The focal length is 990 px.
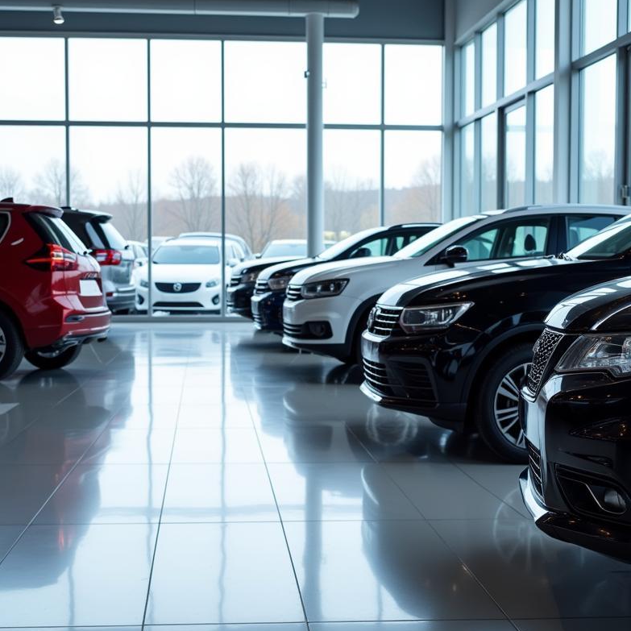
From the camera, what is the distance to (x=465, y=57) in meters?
17.2

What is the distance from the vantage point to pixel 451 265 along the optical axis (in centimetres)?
775

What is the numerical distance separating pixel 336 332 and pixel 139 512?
4285mm

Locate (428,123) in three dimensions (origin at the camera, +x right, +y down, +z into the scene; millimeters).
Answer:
(2047, -3479, 17804)

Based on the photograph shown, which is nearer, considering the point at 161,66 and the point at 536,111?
the point at 536,111

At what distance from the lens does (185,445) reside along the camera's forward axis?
6.12m

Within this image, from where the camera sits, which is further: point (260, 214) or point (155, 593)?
point (260, 214)

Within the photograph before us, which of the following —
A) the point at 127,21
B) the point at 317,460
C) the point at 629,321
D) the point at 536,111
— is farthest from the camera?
the point at 127,21

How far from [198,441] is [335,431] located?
0.94m

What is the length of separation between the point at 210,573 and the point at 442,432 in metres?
3.17

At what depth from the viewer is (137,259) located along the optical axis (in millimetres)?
17132

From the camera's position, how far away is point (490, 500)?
15.5 feet

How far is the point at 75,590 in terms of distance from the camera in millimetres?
3441

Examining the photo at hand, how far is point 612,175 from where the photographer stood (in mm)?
11140

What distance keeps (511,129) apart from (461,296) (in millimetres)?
10112

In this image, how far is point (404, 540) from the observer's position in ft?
13.3

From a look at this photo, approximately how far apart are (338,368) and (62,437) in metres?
4.38

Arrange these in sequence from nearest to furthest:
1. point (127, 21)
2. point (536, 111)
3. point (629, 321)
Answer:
point (629, 321) → point (536, 111) → point (127, 21)

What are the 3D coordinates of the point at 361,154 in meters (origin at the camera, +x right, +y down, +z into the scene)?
(0.83, -2.90, 17.68)

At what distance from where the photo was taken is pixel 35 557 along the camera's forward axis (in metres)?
3.81

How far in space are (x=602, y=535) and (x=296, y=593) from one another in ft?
3.55

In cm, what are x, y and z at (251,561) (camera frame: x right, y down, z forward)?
(-24, 94, 377)
